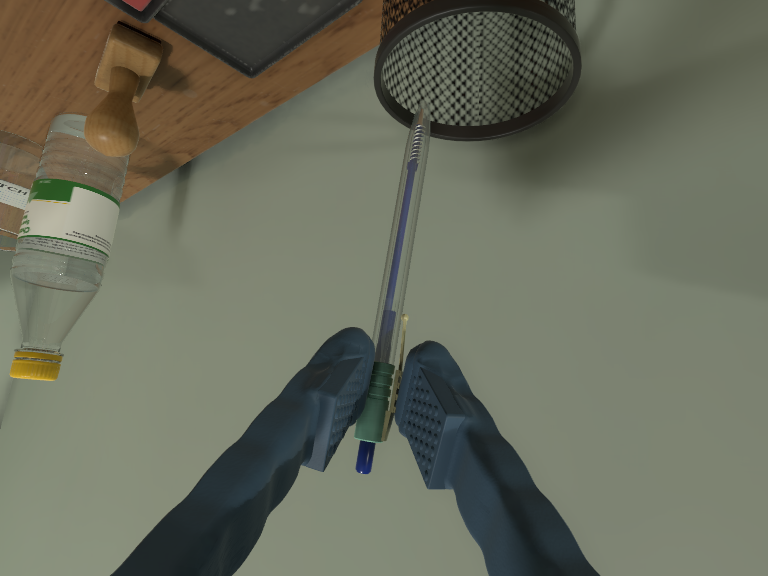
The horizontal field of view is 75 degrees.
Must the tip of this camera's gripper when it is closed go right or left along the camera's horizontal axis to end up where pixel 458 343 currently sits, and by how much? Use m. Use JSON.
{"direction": "right", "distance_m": 0.036}

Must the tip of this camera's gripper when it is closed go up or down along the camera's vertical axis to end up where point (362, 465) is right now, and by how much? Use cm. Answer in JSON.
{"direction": "down", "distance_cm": 2.9}

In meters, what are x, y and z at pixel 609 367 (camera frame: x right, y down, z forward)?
(0.088, 0.031, 0.194)

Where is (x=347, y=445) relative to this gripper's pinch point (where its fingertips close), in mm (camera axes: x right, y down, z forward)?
(-21, 57, 103)

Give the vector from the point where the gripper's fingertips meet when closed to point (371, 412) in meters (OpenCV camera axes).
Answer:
(-0.005, 0.012, -0.005)

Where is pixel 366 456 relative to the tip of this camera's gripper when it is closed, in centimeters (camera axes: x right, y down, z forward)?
(-0.6, 2.6, -0.6)

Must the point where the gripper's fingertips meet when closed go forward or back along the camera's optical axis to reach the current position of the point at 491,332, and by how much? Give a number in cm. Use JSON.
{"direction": "forward", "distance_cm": 5.9}

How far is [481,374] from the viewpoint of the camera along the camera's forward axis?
23.1 cm

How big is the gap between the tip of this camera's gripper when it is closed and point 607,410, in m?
0.089

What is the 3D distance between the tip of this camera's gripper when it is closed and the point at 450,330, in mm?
82

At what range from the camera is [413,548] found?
9.19 inches

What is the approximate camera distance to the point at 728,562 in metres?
0.156

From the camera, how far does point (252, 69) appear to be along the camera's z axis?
1.119 ft

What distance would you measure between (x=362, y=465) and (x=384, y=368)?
0.033 m

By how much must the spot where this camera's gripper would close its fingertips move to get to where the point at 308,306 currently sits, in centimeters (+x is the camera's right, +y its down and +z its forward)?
(-5.1, -1.8, 15.6)

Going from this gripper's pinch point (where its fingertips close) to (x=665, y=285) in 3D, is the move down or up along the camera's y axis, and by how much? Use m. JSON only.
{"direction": "up", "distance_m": 0.032}

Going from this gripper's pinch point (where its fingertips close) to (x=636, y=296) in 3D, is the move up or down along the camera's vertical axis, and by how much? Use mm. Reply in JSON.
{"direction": "up", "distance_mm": 27}

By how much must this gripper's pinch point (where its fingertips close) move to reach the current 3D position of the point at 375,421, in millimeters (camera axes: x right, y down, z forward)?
(-3, 15, -5)
